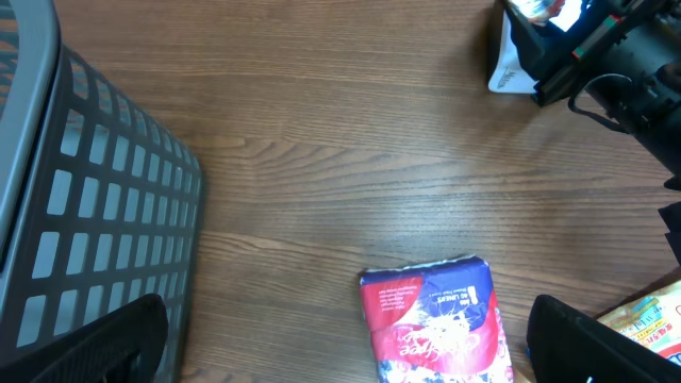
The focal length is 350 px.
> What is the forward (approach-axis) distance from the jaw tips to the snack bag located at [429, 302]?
190 millimetres
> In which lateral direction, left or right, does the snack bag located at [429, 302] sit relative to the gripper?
Right
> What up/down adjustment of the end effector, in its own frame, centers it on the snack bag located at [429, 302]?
Down 178 millimetres
